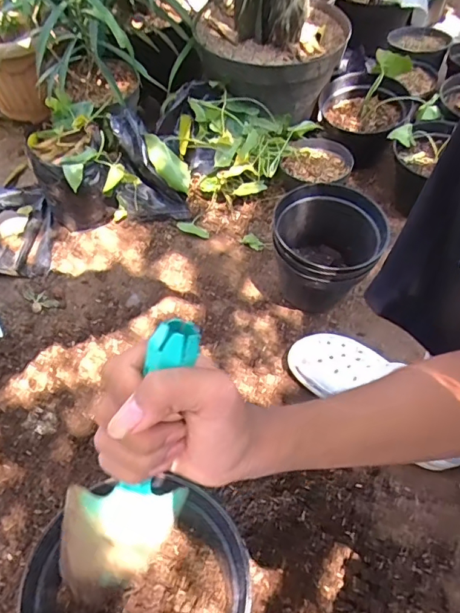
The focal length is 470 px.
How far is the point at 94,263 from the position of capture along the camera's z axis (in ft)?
3.00

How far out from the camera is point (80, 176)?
834 mm

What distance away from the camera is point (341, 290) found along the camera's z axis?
0.85 m

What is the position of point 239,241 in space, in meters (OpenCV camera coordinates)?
(0.019, -0.128, 0.923)

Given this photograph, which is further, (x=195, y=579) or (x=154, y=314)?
(x=154, y=314)

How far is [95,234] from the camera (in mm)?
952

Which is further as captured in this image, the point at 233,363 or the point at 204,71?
the point at 204,71

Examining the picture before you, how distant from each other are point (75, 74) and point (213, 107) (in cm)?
33.2

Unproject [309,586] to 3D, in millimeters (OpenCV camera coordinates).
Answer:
(90, 316, 526)

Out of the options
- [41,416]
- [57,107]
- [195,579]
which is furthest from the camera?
[57,107]

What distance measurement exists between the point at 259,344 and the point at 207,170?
1.235 feet

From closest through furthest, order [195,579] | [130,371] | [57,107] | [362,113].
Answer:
[130,371], [195,579], [57,107], [362,113]

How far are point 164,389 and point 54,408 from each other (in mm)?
573

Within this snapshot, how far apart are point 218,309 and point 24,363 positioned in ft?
1.12

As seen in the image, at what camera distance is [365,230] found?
2.574ft

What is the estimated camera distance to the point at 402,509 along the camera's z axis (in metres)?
0.63

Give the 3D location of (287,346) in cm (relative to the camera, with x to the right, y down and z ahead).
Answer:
(9.6, 6.7, 78.8)

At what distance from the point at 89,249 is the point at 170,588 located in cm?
66.4

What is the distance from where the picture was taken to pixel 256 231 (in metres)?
0.94

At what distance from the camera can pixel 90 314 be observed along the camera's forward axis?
2.743 feet

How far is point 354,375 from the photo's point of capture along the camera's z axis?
26.34 inches

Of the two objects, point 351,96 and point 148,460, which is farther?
point 351,96

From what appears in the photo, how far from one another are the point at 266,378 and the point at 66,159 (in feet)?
1.71
